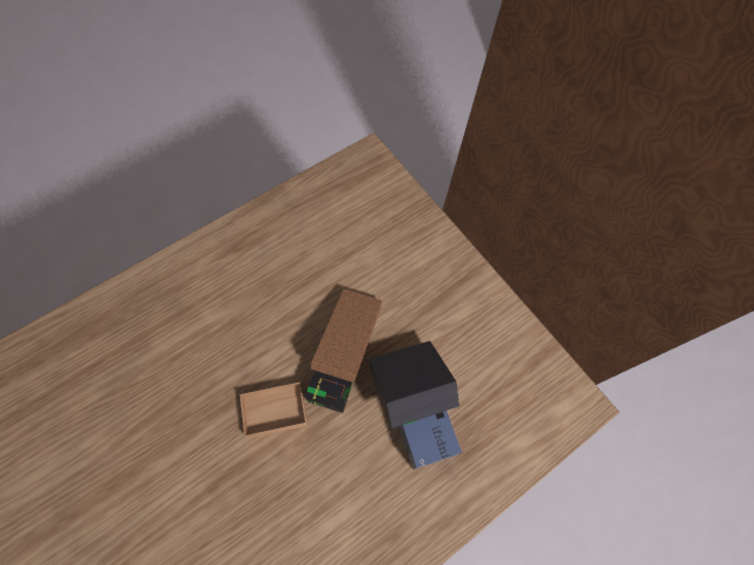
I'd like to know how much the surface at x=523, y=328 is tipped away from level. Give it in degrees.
~0 degrees

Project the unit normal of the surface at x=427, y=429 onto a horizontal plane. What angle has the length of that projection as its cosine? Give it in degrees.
~90 degrees

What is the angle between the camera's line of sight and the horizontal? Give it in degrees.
~67 degrees

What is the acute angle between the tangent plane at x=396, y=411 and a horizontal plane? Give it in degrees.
~52 degrees

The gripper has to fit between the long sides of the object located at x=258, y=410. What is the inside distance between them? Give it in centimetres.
~5 cm

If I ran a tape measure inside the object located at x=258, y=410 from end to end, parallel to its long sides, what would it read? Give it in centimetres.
~8 cm

